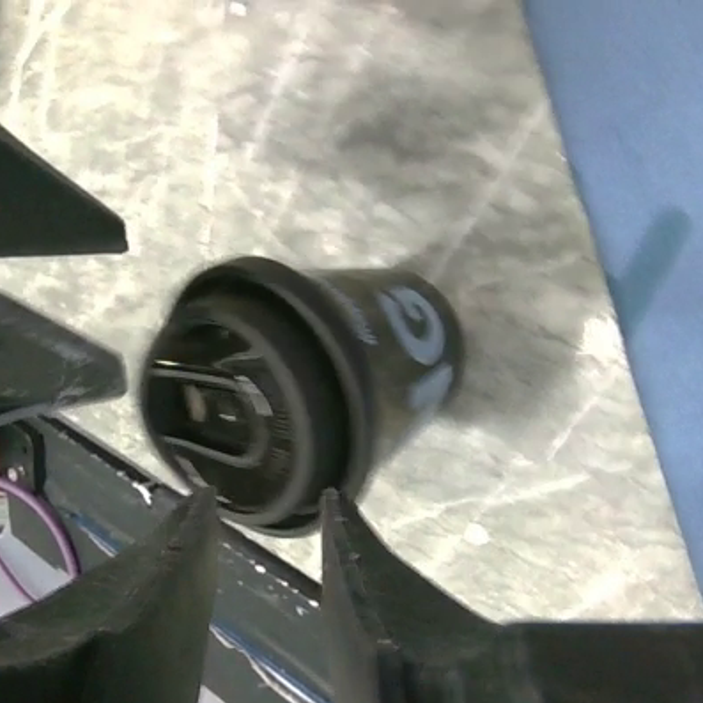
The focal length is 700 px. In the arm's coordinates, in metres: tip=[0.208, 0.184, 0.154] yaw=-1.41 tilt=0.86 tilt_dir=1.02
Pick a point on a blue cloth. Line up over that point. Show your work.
Blue cloth: at (700, 107)
Going straight down, the gripper lands at: (548, 363)
Offset right in the picture ≈ 0.038 m
Offset up in the picture ≈ 0.084 m
Picture right, in the arm's axes = (cos(yaw), sin(yaw)) = (cos(-1.41), sin(-1.41)) = (0.160, -0.987)
Picture up, in the arm's axes = (-sin(yaw), cos(yaw)) = (0.987, 0.160)
Move = offset right * picture right + offset up * picture up = 0.038 * (0.160, -0.987) + 0.084 * (0.987, 0.160) = (0.089, -0.024) m
Goal = tip + move = (0.208, 0.184) + (0.089, -0.024) = (0.297, 0.160) m
Distance to move = sqrt(0.089^2 + (-0.024)^2) = 0.092 m
Lined up before moving (within 0.02 m)? 0.092 >= 0.02, so no
